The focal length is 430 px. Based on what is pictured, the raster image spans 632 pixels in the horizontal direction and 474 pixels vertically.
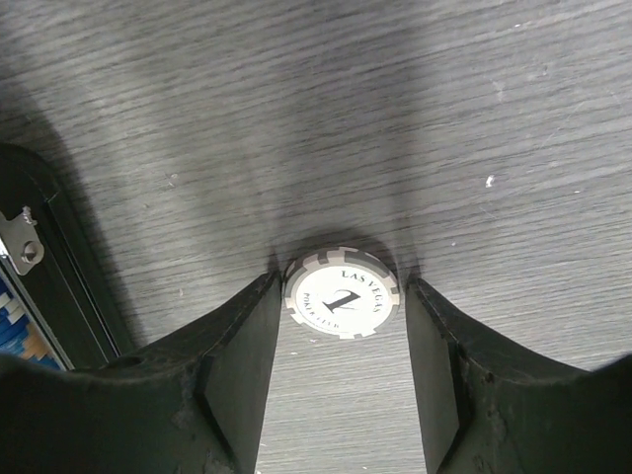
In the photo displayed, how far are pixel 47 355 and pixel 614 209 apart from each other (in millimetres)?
182

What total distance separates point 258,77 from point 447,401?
0.088m

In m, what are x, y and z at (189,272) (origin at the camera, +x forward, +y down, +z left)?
(0.154, 0.012, 0.044)

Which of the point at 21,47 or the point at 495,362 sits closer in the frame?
the point at 495,362

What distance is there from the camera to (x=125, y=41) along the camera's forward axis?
0.109m

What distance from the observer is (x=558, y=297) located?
0.145 m

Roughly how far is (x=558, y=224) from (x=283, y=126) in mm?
89

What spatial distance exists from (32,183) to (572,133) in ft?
0.472

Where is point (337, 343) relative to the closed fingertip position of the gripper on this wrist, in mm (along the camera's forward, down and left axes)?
(20, 25, 0)

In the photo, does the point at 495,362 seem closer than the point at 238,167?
Yes

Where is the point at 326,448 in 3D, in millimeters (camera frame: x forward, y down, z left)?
(221, 110, -6)

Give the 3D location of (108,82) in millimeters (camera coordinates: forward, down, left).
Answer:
(116, -41, 54)

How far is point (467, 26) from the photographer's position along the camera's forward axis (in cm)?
9.8

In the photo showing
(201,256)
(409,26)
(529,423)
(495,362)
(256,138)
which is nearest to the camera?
(529,423)

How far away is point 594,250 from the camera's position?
5.16 inches

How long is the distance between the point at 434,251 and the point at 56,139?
0.118 m

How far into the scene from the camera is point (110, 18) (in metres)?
0.106

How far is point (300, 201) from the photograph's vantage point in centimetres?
13.2

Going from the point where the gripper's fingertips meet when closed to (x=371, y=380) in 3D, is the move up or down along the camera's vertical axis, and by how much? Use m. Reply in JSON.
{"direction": "down", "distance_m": 0.045}

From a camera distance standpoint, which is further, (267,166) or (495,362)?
(267,166)

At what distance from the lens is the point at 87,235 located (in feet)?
0.486

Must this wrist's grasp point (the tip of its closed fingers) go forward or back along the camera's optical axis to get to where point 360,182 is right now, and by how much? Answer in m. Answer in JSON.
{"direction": "back", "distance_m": 0.024}

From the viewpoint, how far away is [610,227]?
0.126 metres

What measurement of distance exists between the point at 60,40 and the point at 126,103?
2.0cm

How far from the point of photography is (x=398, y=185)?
12.5 cm

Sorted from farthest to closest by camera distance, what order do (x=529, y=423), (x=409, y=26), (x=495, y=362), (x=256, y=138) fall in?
1. (x=256, y=138)
2. (x=409, y=26)
3. (x=495, y=362)
4. (x=529, y=423)

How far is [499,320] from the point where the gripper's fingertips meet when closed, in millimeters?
62
